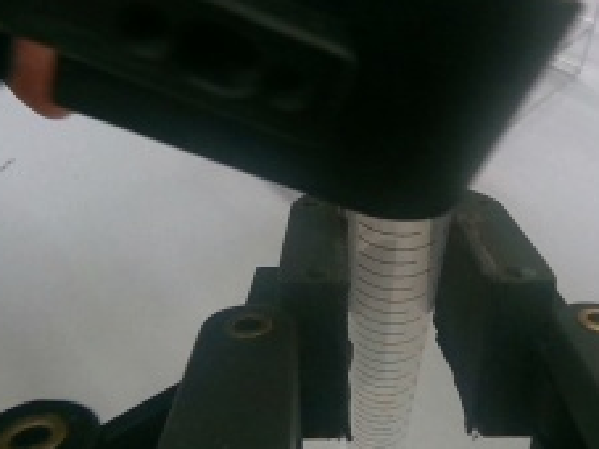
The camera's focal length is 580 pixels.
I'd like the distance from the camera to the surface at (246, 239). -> 24.2 cm
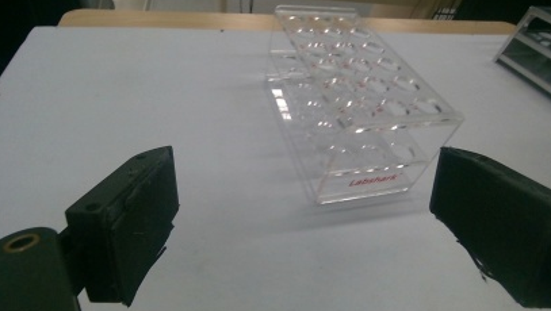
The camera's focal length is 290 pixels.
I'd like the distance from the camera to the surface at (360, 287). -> 17.0 cm
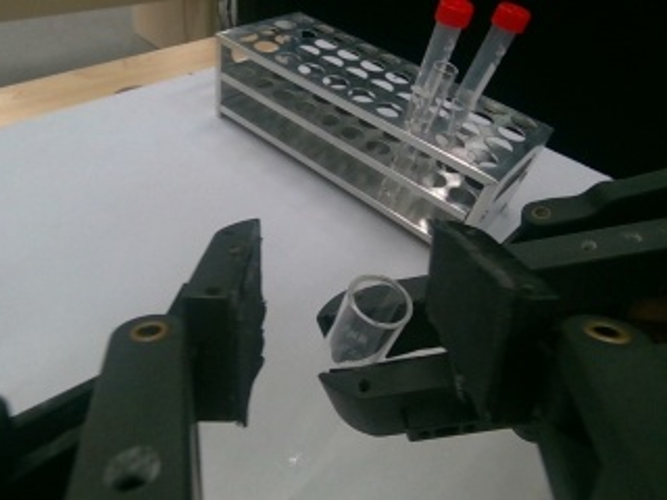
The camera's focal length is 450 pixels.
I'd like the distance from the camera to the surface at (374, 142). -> 33.4 cm
